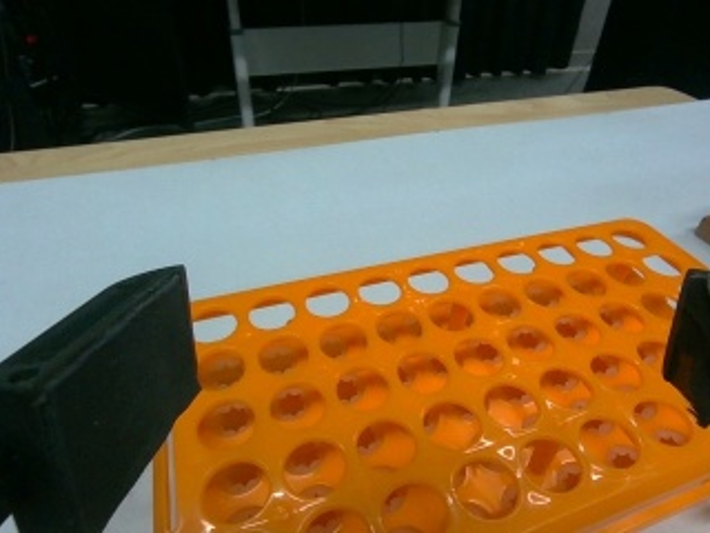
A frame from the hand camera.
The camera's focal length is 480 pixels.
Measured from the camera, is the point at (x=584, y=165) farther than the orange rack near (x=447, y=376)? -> yes
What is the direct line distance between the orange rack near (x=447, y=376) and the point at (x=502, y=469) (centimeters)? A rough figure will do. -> roughly 4 centimeters
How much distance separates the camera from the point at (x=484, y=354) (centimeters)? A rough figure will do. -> roughly 18 centimeters
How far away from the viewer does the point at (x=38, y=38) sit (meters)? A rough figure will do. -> roughly 1.70 meters
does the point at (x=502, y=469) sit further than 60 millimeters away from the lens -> yes
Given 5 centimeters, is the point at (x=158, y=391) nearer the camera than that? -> no
